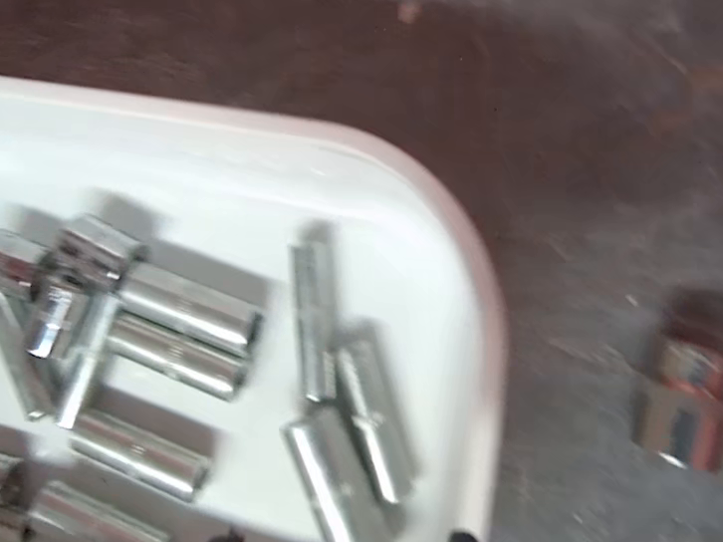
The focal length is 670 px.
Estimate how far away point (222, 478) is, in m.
0.232
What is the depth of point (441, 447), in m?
0.214
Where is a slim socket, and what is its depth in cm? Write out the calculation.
Location: (107, 441)
Edges: (76, 427), (202, 481)
Apparent size = sqrt((202 - 76)^2 + (481 - 427)^2) = 137 px
Actual size ≈ 4.9 cm
Depth = focal length * actual size / apparent size = 670 * 4.9 / 137 = 24.0 cm
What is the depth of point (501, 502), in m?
0.209
